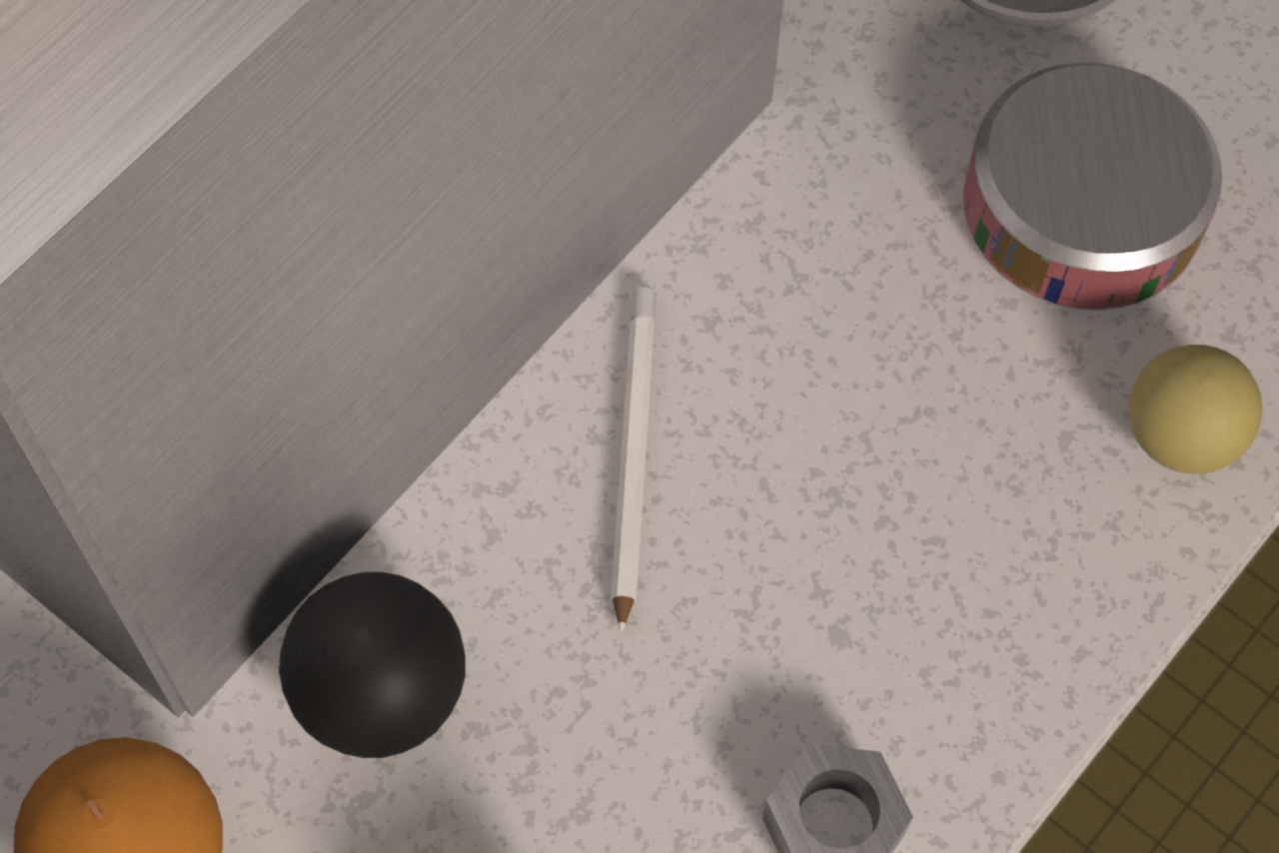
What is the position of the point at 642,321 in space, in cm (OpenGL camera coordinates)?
(0.1, 3.6, -72.8)

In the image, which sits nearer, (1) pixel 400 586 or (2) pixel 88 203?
(2) pixel 88 203

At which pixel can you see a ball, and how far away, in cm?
(1195, 409), 67.9 cm

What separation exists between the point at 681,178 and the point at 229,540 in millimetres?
224

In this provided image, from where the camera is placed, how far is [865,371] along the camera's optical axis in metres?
0.729

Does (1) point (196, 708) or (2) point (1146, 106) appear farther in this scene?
(2) point (1146, 106)

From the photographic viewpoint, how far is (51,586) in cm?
64.1

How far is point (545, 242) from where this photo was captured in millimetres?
677

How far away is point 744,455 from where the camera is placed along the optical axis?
715 mm

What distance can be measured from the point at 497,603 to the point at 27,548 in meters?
0.153

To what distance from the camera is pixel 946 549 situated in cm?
70.0

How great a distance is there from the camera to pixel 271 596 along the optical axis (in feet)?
2.185

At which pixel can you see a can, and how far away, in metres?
(1091,186), 0.722 metres

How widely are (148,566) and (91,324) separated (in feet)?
0.386

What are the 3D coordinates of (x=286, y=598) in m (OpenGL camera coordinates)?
(-0.113, -0.055, -0.677)

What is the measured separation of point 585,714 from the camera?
674mm

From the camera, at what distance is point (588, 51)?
24.25 inches

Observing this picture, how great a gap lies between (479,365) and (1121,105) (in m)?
0.242

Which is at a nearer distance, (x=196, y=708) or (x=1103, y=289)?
(x=196, y=708)
